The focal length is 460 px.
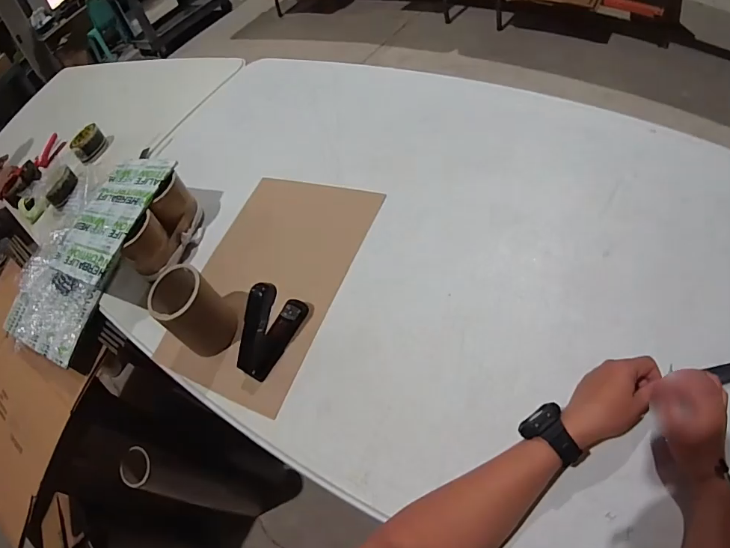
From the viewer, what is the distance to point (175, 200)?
2.401ft

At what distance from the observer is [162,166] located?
28.88 inches

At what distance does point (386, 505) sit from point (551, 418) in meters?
0.200

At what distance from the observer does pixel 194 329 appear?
22.95 inches

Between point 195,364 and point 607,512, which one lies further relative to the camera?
point 195,364

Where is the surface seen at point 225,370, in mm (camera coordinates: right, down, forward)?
(-198, 133, 615)

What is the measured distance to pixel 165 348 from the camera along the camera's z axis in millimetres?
672

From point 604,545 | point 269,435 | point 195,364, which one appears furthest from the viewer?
point 195,364

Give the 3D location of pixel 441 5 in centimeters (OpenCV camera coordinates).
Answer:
(45.2, -178.2, 265.0)

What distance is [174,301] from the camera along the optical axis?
0.589 meters

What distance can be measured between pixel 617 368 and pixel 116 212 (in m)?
0.773

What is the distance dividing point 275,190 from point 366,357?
14.81 inches

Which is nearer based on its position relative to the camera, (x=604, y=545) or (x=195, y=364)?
(x=604, y=545)

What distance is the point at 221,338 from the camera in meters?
0.617

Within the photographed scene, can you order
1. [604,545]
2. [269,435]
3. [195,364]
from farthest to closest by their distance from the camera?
[195,364], [269,435], [604,545]

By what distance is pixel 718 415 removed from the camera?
34.3 centimetres

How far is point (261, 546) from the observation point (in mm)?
1214

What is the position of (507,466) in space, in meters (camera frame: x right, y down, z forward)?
(0.130, 0.183, 0.391)

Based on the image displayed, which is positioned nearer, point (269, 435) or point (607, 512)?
point (607, 512)

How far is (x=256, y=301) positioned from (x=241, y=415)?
0.152 metres

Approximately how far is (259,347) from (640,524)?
49.4cm

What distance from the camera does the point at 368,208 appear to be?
700 millimetres

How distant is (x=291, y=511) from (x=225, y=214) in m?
0.896
